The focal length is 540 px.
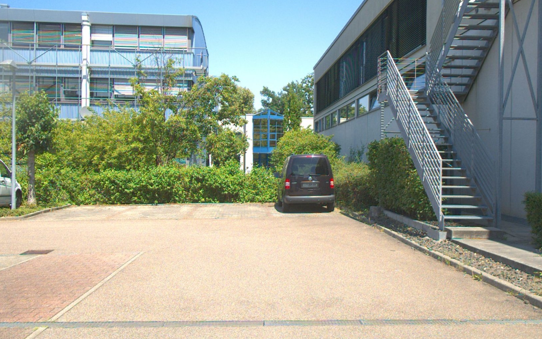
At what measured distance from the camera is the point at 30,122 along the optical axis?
18023 millimetres

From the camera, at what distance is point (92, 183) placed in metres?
21.4

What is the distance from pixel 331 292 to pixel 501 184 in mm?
5695

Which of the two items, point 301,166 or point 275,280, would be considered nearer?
point 275,280

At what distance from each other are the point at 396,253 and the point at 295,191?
7784 millimetres

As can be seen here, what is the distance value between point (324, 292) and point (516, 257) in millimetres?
3116

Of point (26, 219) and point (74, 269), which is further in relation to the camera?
point (26, 219)

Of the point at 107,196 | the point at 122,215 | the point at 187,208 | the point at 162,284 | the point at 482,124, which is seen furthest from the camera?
the point at 107,196

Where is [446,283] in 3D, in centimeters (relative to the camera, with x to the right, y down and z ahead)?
(237, 147, 718)

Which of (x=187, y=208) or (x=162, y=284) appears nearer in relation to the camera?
(x=162, y=284)

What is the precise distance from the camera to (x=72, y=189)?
2137 cm

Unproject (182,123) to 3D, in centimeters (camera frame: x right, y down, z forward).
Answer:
(-357, -175, 2161)

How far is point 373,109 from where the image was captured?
84.7 ft

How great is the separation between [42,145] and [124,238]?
25.1 ft

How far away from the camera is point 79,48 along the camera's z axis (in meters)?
32.6

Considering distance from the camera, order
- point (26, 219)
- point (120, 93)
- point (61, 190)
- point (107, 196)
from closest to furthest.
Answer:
1. point (26, 219)
2. point (107, 196)
3. point (61, 190)
4. point (120, 93)

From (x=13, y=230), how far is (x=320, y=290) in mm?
10322

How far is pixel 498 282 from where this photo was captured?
716cm

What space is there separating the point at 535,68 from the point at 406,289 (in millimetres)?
6820

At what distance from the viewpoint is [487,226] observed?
406 inches

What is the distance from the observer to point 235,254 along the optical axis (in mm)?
9932

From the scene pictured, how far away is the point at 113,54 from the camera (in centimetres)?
3256

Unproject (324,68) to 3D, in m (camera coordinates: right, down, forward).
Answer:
(4.07, -7.27, 40.44)
